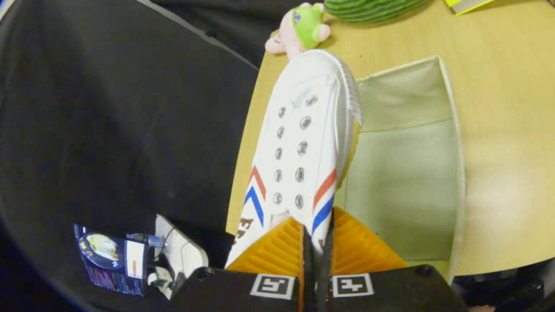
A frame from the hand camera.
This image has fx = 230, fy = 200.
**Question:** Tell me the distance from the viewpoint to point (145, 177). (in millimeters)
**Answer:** 861 mm

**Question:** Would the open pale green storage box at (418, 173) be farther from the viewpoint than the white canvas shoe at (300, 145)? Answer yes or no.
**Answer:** Yes

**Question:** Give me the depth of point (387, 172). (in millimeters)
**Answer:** 352 mm

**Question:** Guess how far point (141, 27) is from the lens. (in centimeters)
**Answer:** 65.4 cm

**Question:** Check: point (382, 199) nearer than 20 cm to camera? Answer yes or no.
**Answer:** No

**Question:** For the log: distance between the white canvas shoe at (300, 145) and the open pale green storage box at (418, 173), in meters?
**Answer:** 0.263 m

